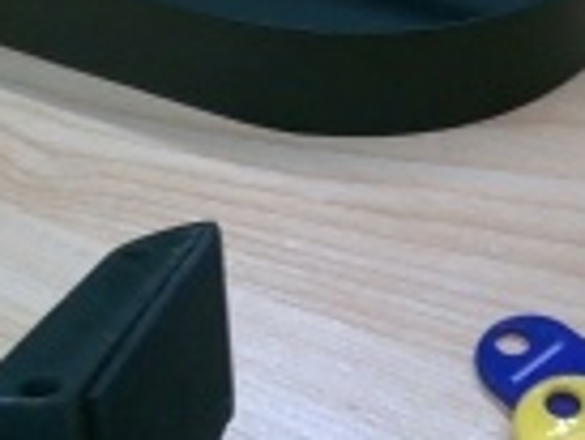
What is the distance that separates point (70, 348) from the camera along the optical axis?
7.8 centimetres

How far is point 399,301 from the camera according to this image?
19.0 centimetres

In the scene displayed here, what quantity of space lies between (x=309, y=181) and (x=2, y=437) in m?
0.152

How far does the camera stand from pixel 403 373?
176mm

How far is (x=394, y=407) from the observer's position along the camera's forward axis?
171 mm

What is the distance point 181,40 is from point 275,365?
0.289 feet

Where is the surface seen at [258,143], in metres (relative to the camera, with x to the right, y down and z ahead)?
(-0.007, -0.018, 0.231)

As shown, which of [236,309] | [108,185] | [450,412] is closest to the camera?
[450,412]

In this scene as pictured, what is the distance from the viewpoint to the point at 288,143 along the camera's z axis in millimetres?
230

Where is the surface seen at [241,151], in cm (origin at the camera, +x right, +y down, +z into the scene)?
(-1.1, -1.6, 22.9)

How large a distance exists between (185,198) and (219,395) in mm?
123

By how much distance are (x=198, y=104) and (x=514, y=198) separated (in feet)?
0.273

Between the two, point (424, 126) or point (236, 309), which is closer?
point (236, 309)

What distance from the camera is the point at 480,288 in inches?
7.47

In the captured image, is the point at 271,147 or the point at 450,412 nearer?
the point at 450,412

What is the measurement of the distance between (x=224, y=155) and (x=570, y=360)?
3.90 inches

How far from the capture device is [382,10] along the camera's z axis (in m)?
0.267

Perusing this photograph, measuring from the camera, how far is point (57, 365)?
75 mm

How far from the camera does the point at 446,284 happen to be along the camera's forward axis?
0.628ft

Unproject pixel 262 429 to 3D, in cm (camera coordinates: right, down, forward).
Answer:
(-0.5, 3.8, 17.1)

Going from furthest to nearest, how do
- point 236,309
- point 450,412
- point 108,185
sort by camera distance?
point 108,185
point 236,309
point 450,412

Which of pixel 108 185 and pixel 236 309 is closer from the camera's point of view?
pixel 236 309
